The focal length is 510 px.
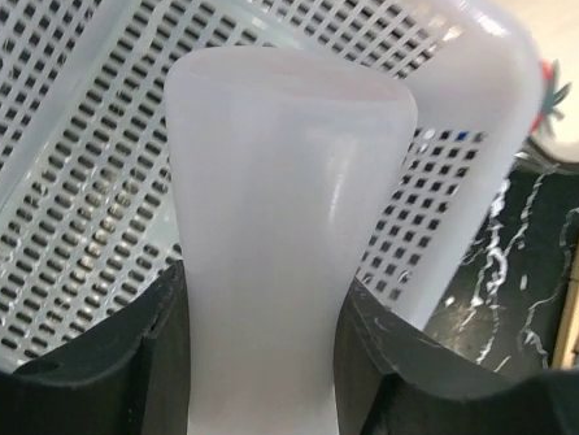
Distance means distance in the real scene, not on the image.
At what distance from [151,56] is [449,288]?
260 millimetres

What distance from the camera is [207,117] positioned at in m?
0.11

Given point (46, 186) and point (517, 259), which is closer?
point (46, 186)

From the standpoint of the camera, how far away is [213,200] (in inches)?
4.51

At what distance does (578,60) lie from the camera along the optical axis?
36.9 centimetres

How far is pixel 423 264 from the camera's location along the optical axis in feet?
0.85

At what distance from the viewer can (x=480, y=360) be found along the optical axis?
0.08 meters

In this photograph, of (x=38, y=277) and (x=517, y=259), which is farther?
(x=517, y=259)

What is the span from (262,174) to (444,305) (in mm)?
294

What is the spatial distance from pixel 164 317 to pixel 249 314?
26 mm

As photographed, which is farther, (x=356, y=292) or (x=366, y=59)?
(x=366, y=59)

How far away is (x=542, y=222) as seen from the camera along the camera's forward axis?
37.8 cm

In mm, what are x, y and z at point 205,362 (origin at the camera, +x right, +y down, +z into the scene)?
(-22, 38, 133)

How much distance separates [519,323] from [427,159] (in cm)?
16.8

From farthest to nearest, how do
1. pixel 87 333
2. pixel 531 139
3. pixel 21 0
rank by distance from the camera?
pixel 531 139 → pixel 21 0 → pixel 87 333

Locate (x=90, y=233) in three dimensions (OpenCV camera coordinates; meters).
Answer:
(-0.126, 0.010, 0.317)

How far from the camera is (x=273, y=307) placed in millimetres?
122

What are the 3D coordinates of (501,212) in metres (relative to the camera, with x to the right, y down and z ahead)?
(0.154, -0.004, 0.372)

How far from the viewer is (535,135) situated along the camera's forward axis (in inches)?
14.21

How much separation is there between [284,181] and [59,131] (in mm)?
250

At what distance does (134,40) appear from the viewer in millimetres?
314

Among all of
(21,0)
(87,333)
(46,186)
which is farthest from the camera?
(46,186)

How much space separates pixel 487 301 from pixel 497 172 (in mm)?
153
